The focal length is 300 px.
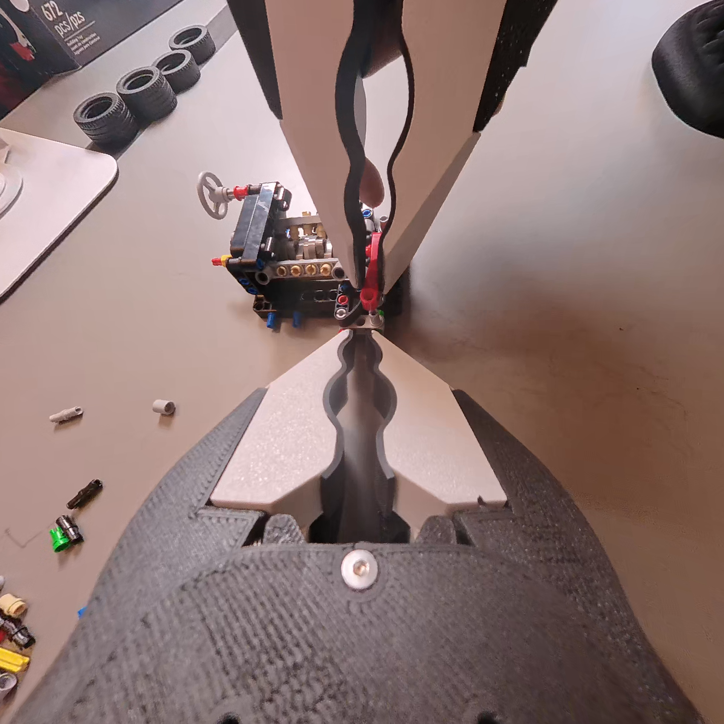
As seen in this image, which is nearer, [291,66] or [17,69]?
[291,66]

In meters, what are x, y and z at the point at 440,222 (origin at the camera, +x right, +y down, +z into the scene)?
(0.050, -0.089, 0.194)

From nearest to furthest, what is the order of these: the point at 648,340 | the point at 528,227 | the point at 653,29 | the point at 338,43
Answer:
the point at 338,43 < the point at 648,340 < the point at 528,227 < the point at 653,29

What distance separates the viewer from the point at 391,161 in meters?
0.099

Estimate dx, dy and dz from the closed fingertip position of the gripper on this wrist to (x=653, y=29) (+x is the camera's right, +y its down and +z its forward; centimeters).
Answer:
(22.3, -24.0, 8.0)

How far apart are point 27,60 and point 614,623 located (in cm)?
62.5

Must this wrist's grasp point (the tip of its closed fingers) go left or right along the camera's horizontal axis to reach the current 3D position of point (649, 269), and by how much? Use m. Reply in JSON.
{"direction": "right", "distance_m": 0.154}

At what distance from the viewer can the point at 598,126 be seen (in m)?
0.205

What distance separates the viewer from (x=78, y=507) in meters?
0.157

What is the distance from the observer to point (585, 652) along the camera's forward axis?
1.65 inches

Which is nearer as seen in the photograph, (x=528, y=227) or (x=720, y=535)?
(x=720, y=535)

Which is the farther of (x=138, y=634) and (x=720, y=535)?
(x=720, y=535)

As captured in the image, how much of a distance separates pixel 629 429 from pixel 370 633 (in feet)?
0.495

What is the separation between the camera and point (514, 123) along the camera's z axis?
0.218 metres

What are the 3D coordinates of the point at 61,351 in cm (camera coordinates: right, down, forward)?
(-19.5, -0.7, 19.8)

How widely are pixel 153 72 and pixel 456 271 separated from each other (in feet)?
1.094

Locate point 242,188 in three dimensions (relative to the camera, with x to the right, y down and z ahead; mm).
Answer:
(-64, -93, 163)

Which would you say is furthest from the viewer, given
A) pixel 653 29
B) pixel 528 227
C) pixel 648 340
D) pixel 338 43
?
pixel 653 29

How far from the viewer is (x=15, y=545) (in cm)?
15.4

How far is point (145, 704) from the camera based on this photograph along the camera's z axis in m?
0.038

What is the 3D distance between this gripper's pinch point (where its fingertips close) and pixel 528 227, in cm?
12.4

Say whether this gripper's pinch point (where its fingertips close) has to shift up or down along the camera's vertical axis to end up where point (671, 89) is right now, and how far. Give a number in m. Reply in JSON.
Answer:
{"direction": "up", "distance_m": 0.165}

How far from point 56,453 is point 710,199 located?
0.397 metres

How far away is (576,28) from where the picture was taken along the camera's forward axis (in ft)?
0.810

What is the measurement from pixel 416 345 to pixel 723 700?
0.544 ft

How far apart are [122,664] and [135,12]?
591mm

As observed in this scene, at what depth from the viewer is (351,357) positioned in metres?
0.128
